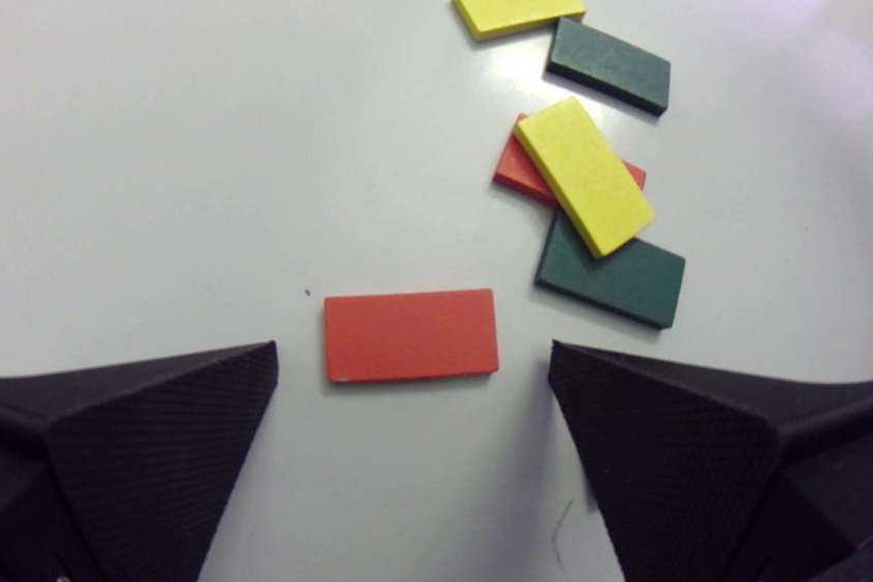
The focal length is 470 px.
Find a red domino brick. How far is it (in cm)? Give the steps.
Location: (410, 335)
Edge pixels: (325, 340), (495, 331)
Apparent size = √((495 - 325)² + (340 - 331)²) = 170 px
True size ≈ 4.2 cm
Depth = focal length · true size / apparent size = 470 · 4.2 / 170 = 11.6 cm
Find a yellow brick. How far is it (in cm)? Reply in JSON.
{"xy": [590, 179], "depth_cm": 11.7}
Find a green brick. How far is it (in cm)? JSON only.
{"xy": [626, 283], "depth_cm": 11.7}
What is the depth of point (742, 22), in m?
0.15
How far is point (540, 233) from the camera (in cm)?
12.4
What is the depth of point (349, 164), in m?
0.13
